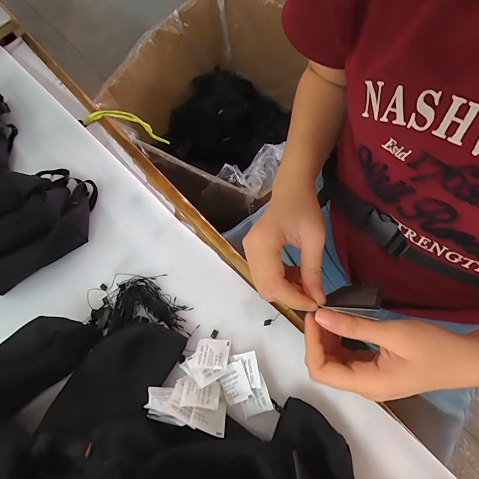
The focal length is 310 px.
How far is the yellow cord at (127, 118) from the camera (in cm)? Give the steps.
Endpoints: (80, 120), (168, 141)
Real size ~ 17.2 cm
Size in the image = sqrt((168 - 80)**2 + (141 - 120)**2) = 90 px
Depth = focal length * real size / size in the image = 310 * 17.2 / 90 = 59.2 cm
